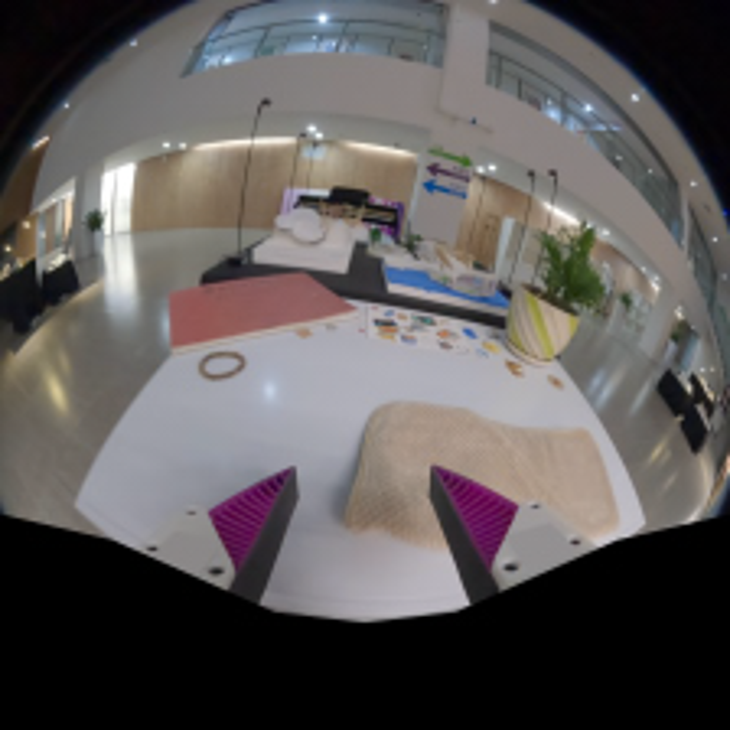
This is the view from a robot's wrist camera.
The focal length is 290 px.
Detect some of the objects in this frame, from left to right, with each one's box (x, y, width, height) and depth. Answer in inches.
1. red book: [169, 274, 189, 78], 18.9 in
2. beige cloth: [345, 404, 274, 144], 11.6 in
3. sticker sheet: [368, 303, 137, 55], 23.0 in
4. potted green plant: [505, 222, 101, 143], 19.6 in

